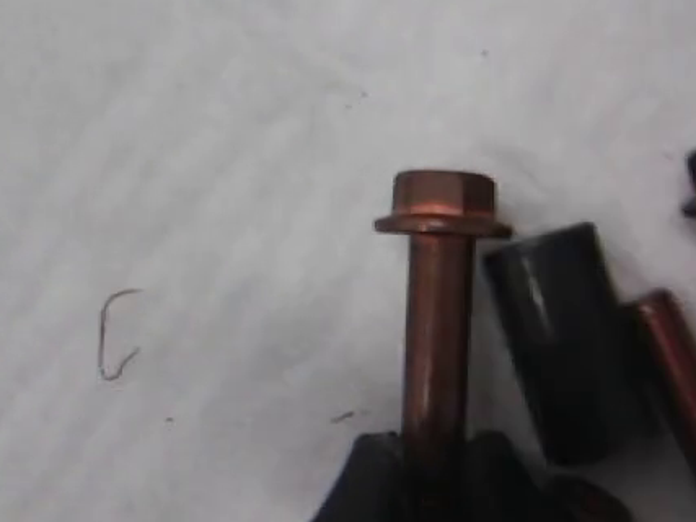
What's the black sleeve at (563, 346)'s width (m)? Around 0.017 m across.
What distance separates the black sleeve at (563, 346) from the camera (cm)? It's about 11.6 cm away.
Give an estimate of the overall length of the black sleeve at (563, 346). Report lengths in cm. It comes to about 3.4 cm.
